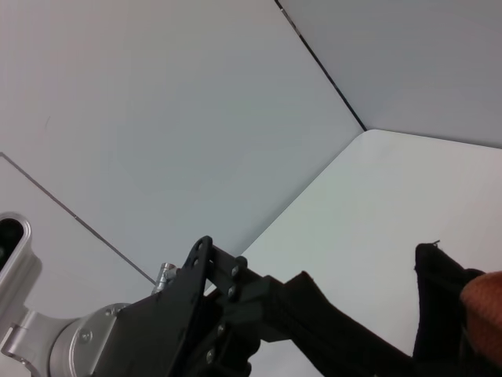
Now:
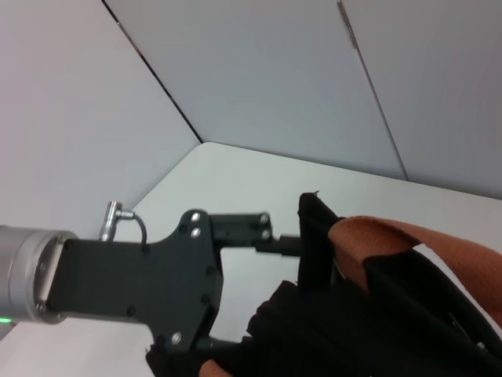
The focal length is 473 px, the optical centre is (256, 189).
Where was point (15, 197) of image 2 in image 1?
[186, 188]
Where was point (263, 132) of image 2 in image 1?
[442, 116]
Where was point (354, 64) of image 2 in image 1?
out of view
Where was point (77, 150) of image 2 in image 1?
[240, 142]
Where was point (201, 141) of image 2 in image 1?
[365, 129]
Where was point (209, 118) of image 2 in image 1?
[374, 103]
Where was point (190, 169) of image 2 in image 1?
[353, 159]
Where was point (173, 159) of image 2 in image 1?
[334, 149]
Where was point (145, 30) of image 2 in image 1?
[309, 13]
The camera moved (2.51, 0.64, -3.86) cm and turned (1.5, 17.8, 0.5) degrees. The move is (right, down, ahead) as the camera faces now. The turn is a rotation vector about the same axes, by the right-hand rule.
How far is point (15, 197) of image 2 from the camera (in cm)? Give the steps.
Same point in image 1: (186, 188)
Lens distortion: small
Without the rotation = (186, 188) rotated by (-1.5, -17.8, -0.5) degrees = (23, 202)
Parallax in x = 23 − 15 = 8 px, too small to triangulate
Depth by eye ≈ 66.0 cm
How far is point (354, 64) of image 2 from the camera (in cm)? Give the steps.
Same point in image 1: out of view, so can't triangulate
Depth by eye ≈ 44.7 cm
